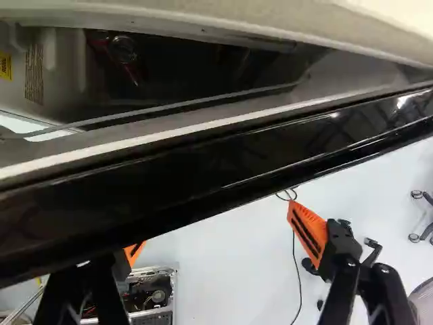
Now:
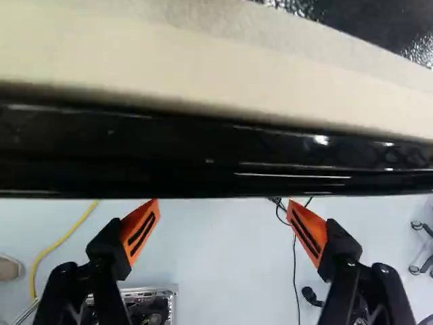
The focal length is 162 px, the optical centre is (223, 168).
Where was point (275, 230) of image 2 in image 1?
[273, 206]
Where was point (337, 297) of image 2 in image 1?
on the gripper
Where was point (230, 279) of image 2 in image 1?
[230, 255]
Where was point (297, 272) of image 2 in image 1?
[296, 243]
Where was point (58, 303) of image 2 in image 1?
on the gripper
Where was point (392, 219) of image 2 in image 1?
[391, 190]
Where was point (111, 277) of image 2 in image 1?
on the gripper
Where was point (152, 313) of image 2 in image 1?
[156, 290]
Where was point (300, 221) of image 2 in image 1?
on the gripper
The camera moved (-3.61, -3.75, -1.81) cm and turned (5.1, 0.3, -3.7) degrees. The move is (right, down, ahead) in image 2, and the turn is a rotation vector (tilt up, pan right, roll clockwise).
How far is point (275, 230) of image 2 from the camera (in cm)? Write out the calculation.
Match in image 1: (273, 206)
Lens distortion: small
With the camera's turn undone = (273, 206) rotated by (-5.1, -0.3, 3.7) degrees = (270, 225)
Disparity in x = 270 - 275 = -5 px, too small to triangulate
Depth ≈ 98.5 cm
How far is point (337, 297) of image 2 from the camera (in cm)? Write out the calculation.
Match in image 1: it moves with the camera, so can't triangulate
Depth ≈ 8.6 cm
